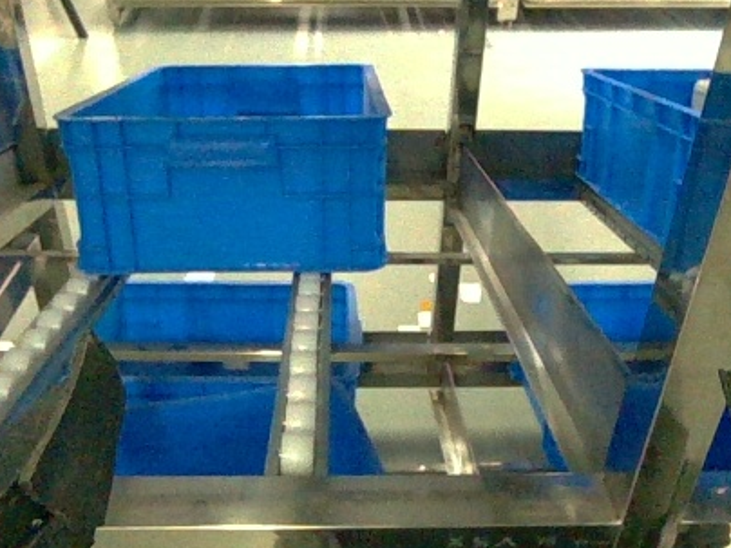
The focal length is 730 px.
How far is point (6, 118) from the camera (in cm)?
105.4
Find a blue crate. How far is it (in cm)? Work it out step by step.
Position in the image: (208, 169)
Edges: (74, 172), (385, 167)
Size in pixels = sqrt((385 - 74)**2 + (172 - 167)**2) = 311 px
Actual size ~ 29.9 cm
Depth = focal length * actual size / size in pixels = 730 * 29.9 / 311 = 70.2 cm
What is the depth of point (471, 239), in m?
0.958
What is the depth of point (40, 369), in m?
0.598
